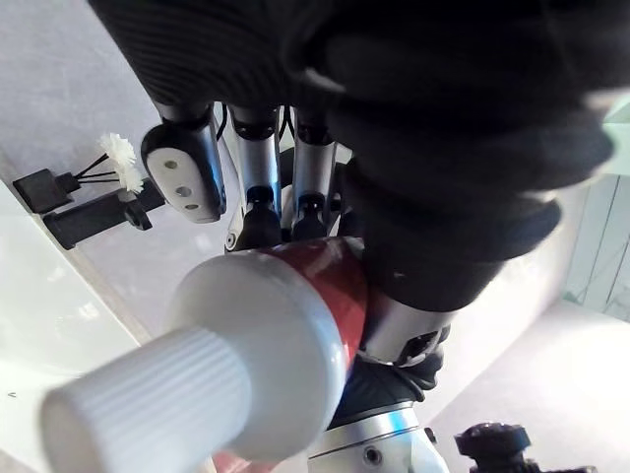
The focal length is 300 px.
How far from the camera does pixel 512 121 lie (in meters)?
0.046

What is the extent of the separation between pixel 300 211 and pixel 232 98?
0.269 ft

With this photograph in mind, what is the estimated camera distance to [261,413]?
0.212ft

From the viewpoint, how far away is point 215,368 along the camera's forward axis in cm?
6.0

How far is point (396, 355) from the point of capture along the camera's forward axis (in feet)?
0.333

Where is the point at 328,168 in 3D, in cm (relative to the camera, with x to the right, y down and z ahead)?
(0.3, -3.5, 13.8)

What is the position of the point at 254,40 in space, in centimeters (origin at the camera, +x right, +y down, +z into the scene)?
(-1.2, -3.5, 5.1)

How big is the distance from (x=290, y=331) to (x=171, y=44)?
0.063m

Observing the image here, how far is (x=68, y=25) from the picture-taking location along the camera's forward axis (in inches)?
15.14

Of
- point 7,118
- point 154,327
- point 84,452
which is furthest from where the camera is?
point 154,327

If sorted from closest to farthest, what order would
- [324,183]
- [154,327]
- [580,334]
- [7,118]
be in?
[324,183] → [7,118] → [154,327] → [580,334]

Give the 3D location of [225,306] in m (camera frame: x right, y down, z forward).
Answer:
(-0.023, 0.015, 0.070)

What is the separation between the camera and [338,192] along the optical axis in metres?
0.160

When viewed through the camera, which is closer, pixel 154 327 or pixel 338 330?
pixel 338 330

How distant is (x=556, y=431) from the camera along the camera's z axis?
4.444 ft

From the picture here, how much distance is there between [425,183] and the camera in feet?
0.183

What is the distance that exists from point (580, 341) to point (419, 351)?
2.245m

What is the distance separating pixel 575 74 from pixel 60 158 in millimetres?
572

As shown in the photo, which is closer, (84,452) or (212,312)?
(84,452)

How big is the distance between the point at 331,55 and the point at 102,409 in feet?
0.220

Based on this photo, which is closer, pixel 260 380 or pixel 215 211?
pixel 260 380

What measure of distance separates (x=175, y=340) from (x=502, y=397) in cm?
190.4

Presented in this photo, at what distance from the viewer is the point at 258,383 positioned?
2.56 inches
